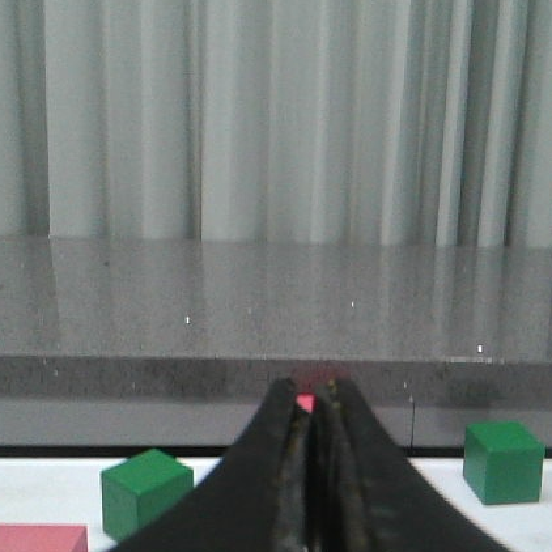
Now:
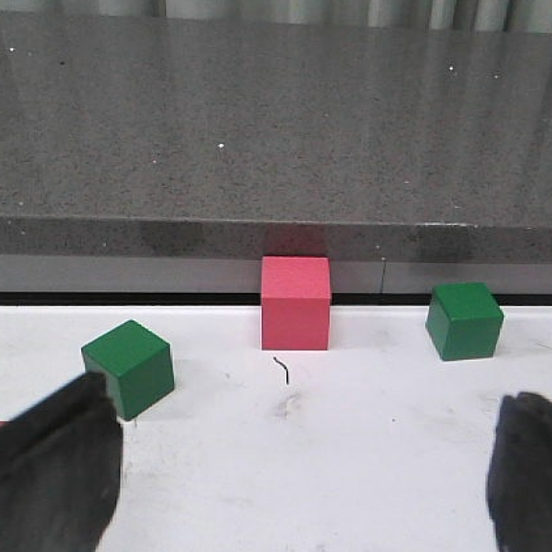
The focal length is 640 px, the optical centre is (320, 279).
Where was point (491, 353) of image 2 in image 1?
[536, 499]
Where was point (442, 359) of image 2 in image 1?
[484, 504]
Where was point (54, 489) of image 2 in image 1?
on the gripper
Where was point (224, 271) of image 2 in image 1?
[249, 416]
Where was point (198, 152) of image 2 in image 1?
[227, 315]
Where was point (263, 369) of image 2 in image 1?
hidden
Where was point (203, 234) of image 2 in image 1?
[231, 373]
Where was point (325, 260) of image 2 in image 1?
hidden
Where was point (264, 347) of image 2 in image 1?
hidden
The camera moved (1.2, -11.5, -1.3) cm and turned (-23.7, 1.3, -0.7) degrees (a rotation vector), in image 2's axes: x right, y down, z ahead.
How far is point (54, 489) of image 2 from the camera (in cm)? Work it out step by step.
Match in image 1: it moves with the camera, so can't triangulate
Depth by eye ≈ 8.9 cm
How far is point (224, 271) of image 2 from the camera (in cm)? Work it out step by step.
Match in image 1: (249, 416)
Lens distortion: small
With the camera's turn undone = (249, 416) rotated by (23.7, -1.3, 0.7) degrees = (234, 146)
Shift in y = 146 − 271 = -125 px
Pixels from centre = 146 − 279 = -133 px
Depth = (focal length × move down − pixels from centre × move ahead) / shift = (640 × (-11.5) − (-133) × (-1.3)) / (-125) = (-7360 − 172.9) / (-125) = -7532.9 / (-125) = 60.3 cm
